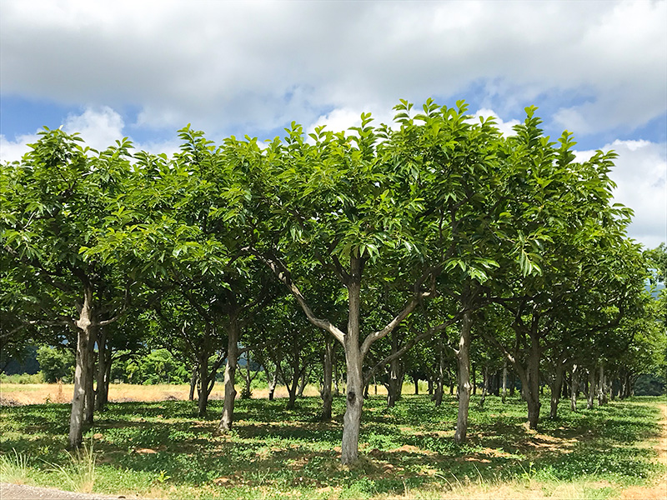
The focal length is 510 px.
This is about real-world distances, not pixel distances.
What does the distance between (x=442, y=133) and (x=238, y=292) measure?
11.8 metres

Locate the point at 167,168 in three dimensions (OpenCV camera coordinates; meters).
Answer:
(-4.61, -2.25, 14.17)

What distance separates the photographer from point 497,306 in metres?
21.0

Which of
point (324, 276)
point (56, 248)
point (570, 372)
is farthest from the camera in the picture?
point (570, 372)

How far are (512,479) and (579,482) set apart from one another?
137 cm

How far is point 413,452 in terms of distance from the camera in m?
15.8

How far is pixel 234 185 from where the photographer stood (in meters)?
11.8

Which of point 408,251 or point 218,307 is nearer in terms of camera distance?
point 408,251

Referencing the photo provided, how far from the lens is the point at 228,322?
21.2m

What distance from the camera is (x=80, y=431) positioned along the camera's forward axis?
583 inches

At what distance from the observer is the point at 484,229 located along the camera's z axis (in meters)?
11.3

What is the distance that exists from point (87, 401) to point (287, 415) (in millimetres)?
10683

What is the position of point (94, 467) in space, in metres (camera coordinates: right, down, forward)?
(-5.50, 5.02, 11.77)

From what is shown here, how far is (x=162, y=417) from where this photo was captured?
25.5 m

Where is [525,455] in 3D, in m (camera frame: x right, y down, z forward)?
(5.95, 6.36, 15.83)

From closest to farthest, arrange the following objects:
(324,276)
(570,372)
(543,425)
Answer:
(324,276), (543,425), (570,372)

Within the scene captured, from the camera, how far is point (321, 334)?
28750mm

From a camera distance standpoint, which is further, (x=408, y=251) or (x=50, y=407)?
(x=50, y=407)

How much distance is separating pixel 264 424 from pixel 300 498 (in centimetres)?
1393

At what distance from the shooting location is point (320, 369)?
62.2 m

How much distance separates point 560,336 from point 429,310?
10.4 meters

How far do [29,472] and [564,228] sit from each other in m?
13.1
